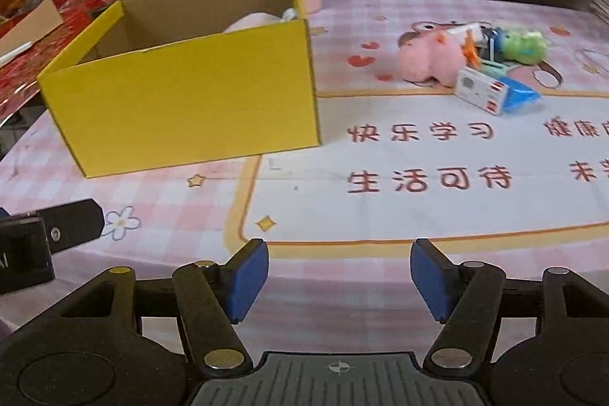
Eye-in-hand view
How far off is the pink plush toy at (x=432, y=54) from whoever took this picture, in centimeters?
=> 38.8 centimeters
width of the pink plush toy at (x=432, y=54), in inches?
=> 2.9 inches
